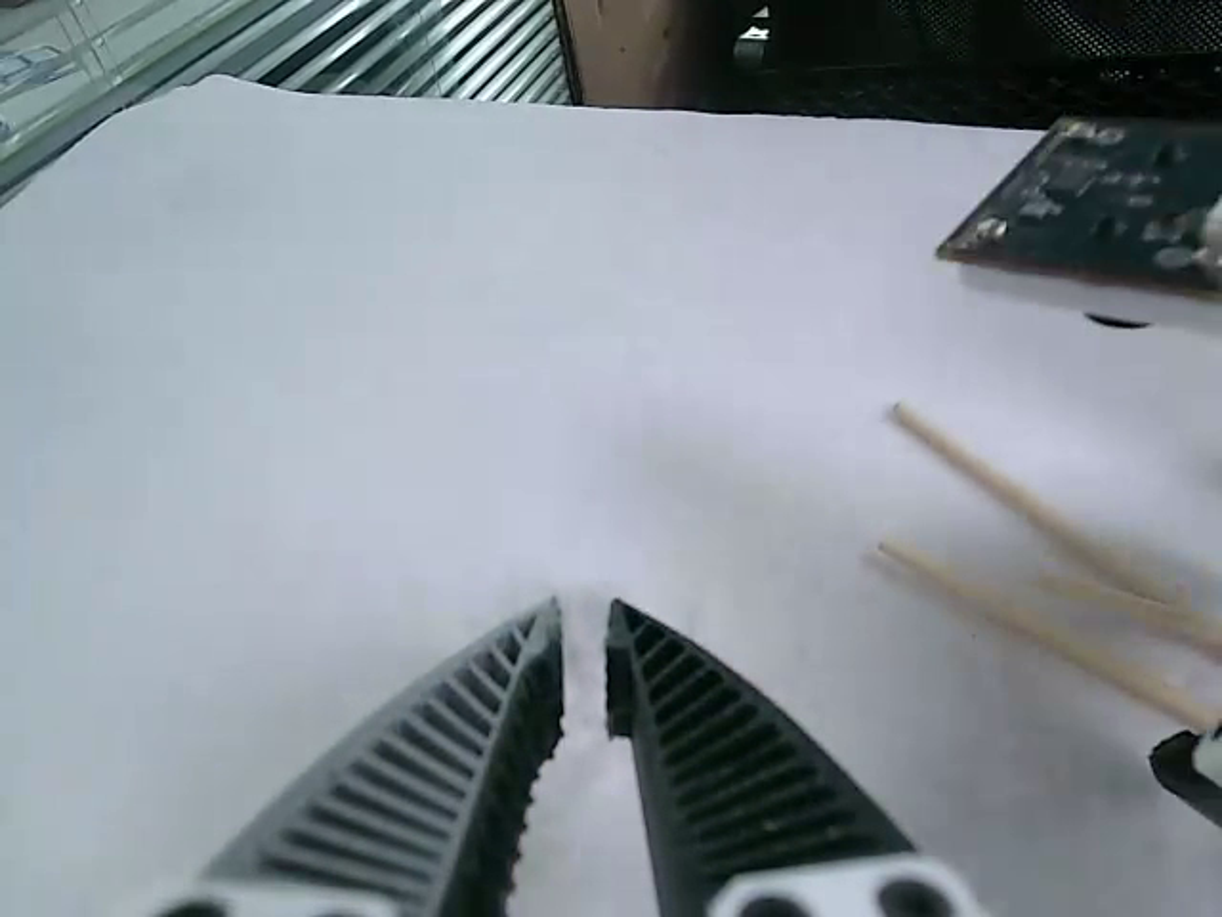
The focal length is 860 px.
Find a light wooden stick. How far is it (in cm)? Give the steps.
Position in the image: (1045, 516)
Endpoints: (893, 409), (1162, 601)
Apparent size = sqrt((1162 - 893)**2 + (601 - 409)**2) = 330 px
True size ~ 9.2 cm
Distance = focal length * true size / apparent size = 860 * 9.2 / 330 = 24.0 cm
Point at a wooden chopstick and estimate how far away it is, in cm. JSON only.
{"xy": [1177, 621], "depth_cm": 21.9}
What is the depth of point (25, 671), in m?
0.242
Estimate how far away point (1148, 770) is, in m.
0.195
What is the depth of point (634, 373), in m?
0.305
